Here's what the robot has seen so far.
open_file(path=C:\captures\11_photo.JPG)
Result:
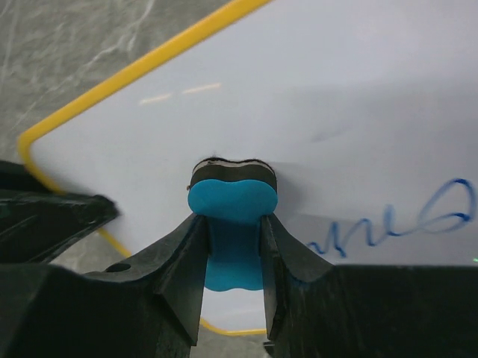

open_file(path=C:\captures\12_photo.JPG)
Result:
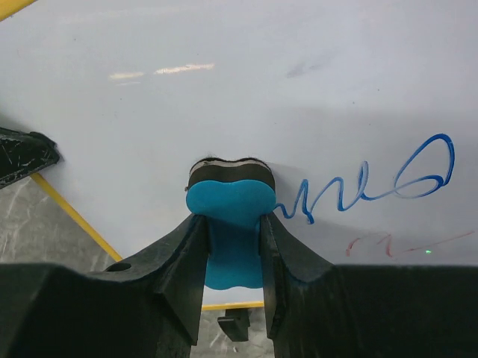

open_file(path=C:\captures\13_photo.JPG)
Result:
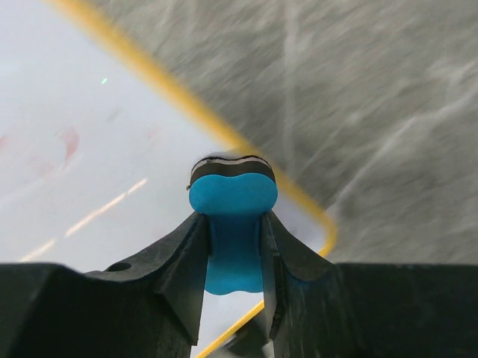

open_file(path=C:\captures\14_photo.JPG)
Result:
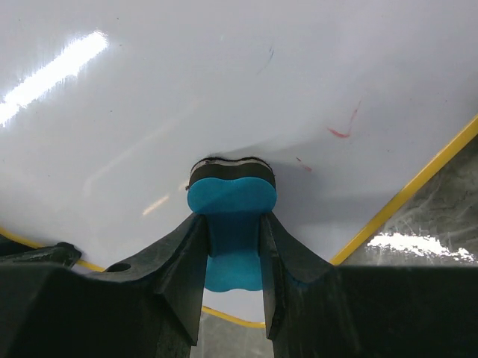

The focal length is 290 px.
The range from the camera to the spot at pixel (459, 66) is 4.6 inches.
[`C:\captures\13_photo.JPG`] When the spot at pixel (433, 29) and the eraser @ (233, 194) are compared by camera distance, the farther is the spot at pixel (433, 29).
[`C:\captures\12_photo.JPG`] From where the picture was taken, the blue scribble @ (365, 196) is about 5.3 inches away.
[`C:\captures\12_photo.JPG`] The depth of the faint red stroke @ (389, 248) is 6.1 inches.
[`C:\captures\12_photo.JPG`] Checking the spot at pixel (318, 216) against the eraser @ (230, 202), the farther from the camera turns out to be the spot at pixel (318, 216).
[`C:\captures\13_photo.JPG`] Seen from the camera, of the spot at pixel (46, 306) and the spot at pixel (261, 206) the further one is the spot at pixel (261, 206).
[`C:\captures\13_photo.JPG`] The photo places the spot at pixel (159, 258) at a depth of 3.2 inches.
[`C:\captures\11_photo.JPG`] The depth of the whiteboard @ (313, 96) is 4.7 inches.
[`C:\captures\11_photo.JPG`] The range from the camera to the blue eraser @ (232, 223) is 4.9 inches.
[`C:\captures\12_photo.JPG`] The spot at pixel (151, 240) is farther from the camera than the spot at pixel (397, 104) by 2.6 inches.
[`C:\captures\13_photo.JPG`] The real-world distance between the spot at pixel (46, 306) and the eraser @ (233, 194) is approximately 3.5 inches.
